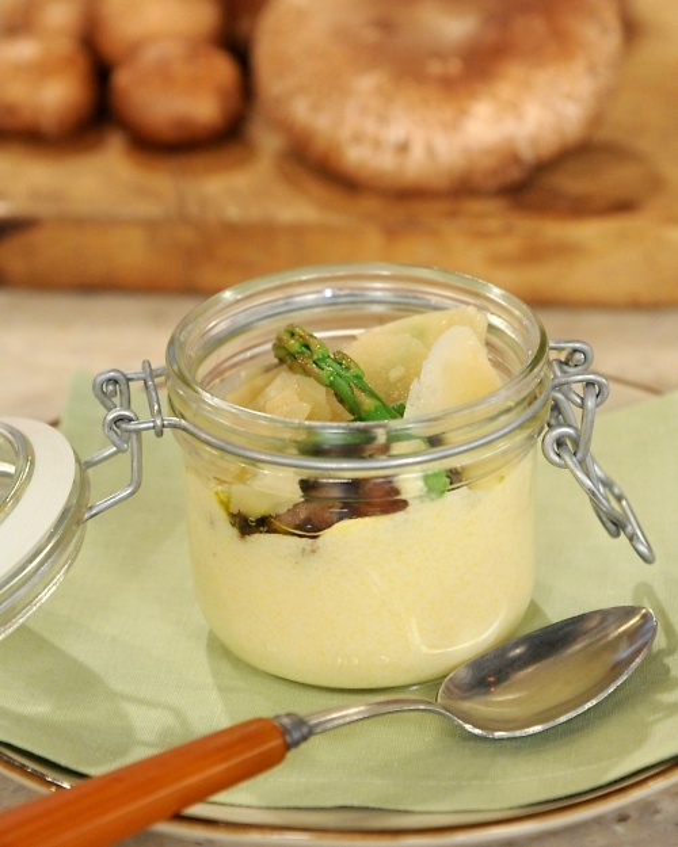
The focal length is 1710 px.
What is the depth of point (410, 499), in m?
0.355
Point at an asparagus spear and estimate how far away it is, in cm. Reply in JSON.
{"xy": [342, 384], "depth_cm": 37.3}
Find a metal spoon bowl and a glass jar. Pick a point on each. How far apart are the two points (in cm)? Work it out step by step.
Metal spoon bowl: at (524, 679), depth ≈ 37.2 cm
Glass jar: at (358, 488), depth ≈ 35.5 cm
Gap across the image ≈ 5.6 cm
Depth gap = 37.2 − 35.5 = 1.7 cm
Total distance = √(gap across the image² + depth gap²) = √(5.6² + 1.7²) = 5.9 cm
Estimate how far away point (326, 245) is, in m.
0.651
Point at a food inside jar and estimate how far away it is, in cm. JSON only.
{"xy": [370, 525], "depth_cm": 35.6}
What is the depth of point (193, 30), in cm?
70.7
